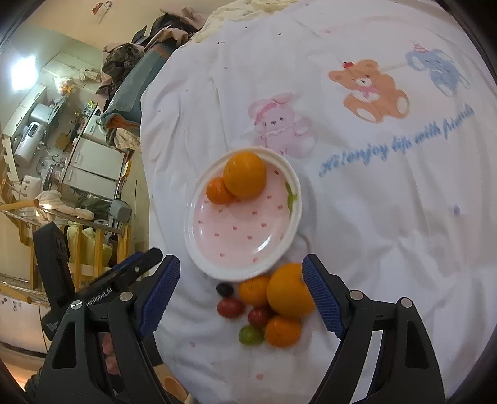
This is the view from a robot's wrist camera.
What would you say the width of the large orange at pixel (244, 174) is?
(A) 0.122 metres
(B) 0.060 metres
(B)
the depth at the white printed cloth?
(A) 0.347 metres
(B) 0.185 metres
(B)
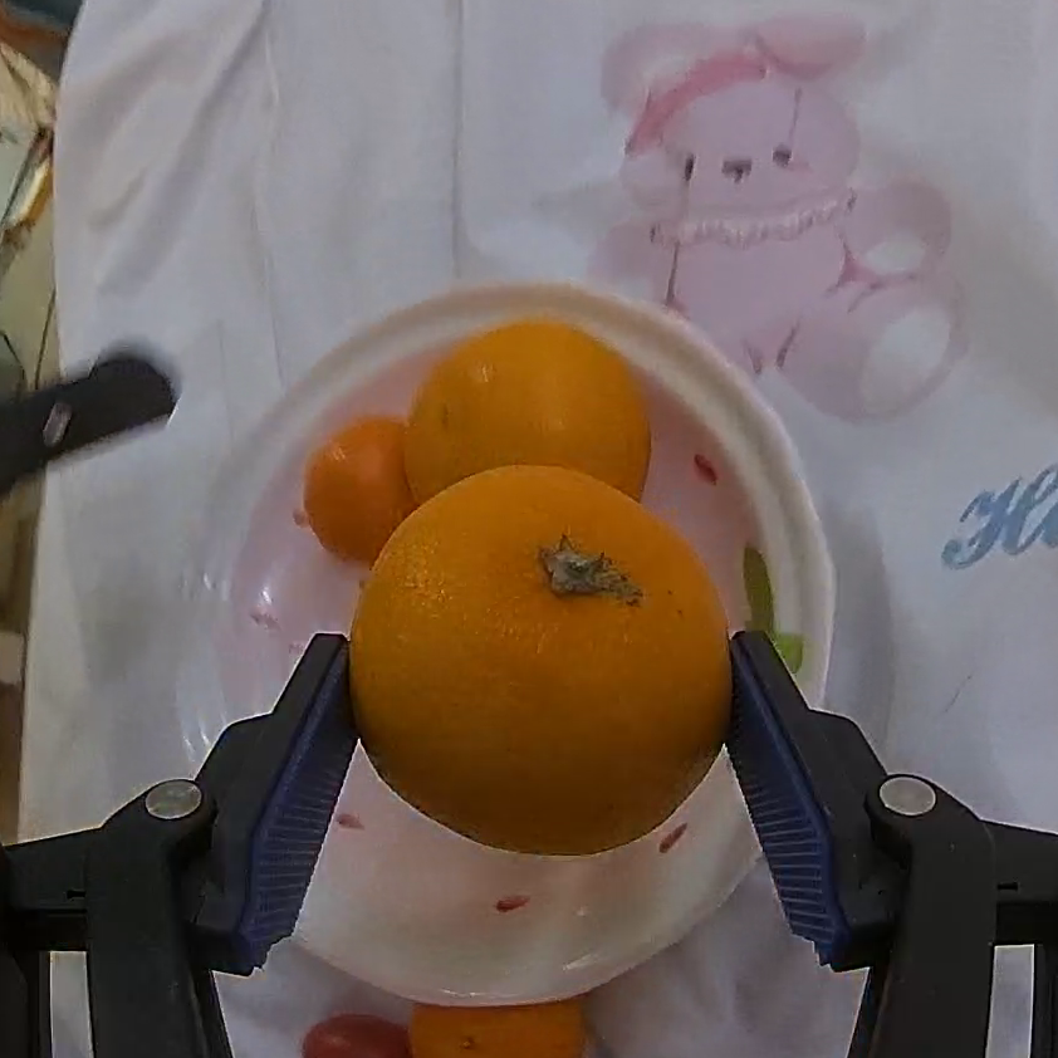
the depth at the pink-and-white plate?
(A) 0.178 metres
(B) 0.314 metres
(A)
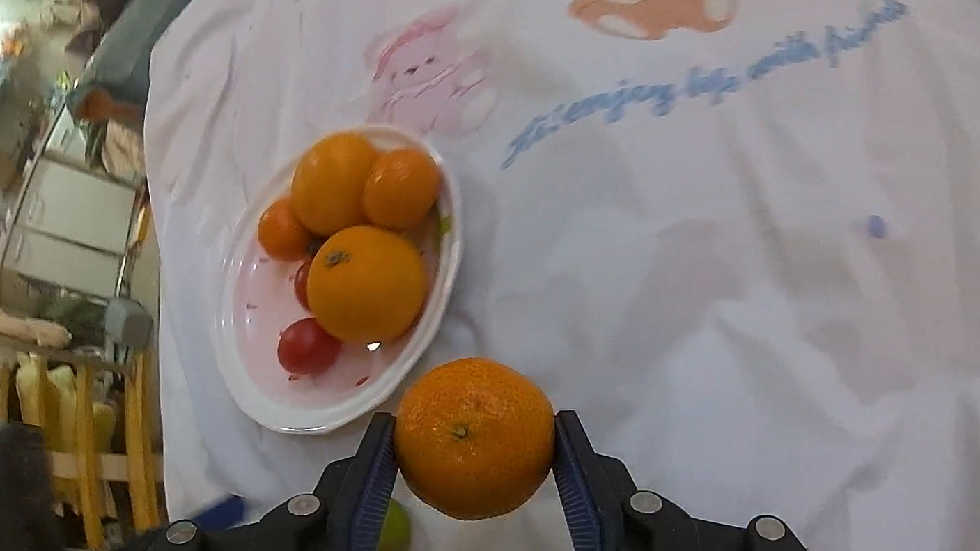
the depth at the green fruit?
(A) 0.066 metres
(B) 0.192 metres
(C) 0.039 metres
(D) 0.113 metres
(B)
